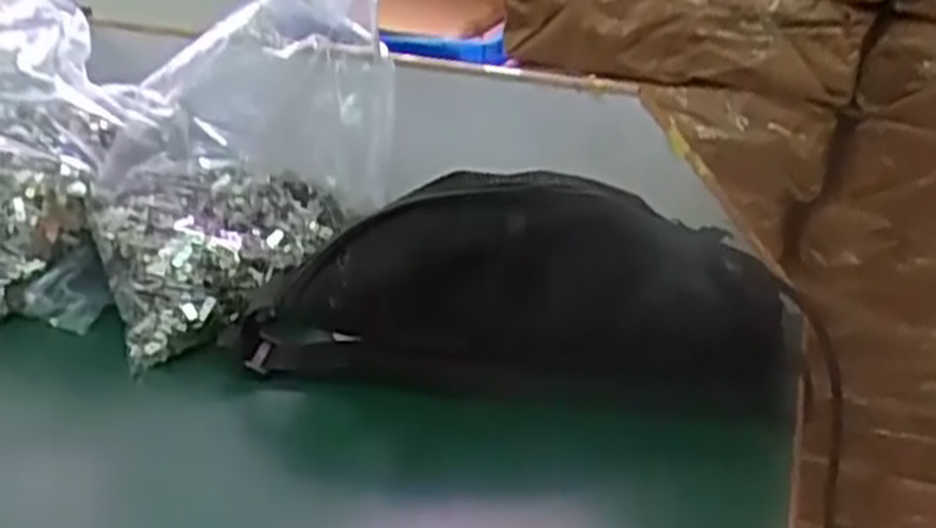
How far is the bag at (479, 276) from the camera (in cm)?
52.2
